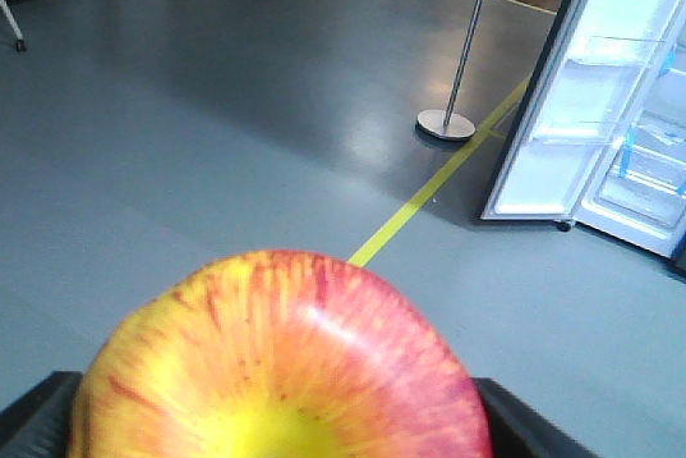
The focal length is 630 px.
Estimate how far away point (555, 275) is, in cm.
214.3
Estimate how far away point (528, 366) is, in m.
1.793
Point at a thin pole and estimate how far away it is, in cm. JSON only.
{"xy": [451, 102], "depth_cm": 282.2}
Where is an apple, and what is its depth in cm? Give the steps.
Location: (279, 430)
Opposite edges: (72, 420), (486, 420)
Size in the image = 486 - 72 = 414 px
True size ~ 6.7 cm
Distance = focal length * true size / size in the image = 630 * 6.7 / 414 = 10.2 cm
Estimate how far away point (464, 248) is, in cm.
220.3
